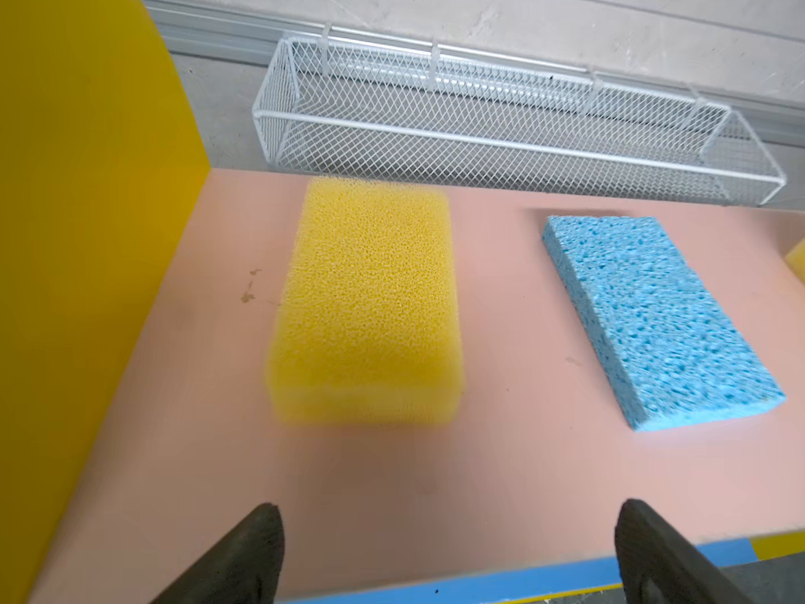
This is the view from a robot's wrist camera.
[request] If the flat light blue sponge at pixel (656,322) were packed so it is in the same image column as the thick coarse yellow sponge at pixel (365,298), would that mean pushing it right?
Options: yes | no
[reply] no
[request] If the gripper sweeps from the far right of the camera view to the far left, does it pass the flat light blue sponge at pixel (656,322) after or before passing its current position?
Options: after | before
[reply] before
